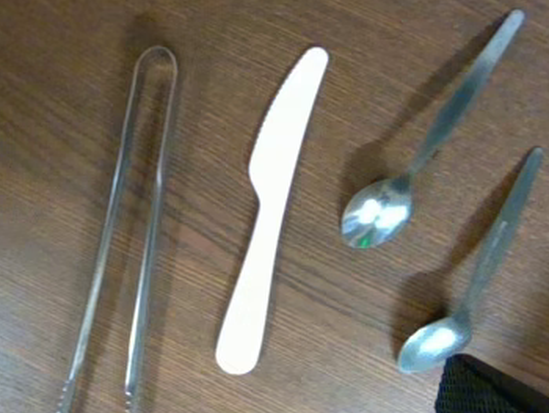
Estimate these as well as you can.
(1) Please give the horizontal and the vertical move that line up the jaws with the thin metal utensil at column 157, row 52. Measure in mm. Write numbers in words.
Solution: Left: twenty-three millimetres; up: twenty-seven millimetres
(2) Give me the side offset to the white knife at column 283, row 131, measured from the fingertips. Measure in mm. Write numbers in words.
Solution: Right: forty-one millimetres
(3) Give the lateral move that would center the gripper on the large metal spoon at column 380, row 206. Measure in mm. Write numbers in words.
Solution: Right: eighty-eight millimetres
(4) Along the gripper's pointing direction, how far is the fingertip plane from the large metal spoon at column 380, row 206 in mm? Write numbers in words.
Solution: One hundred fifty-four millimetres
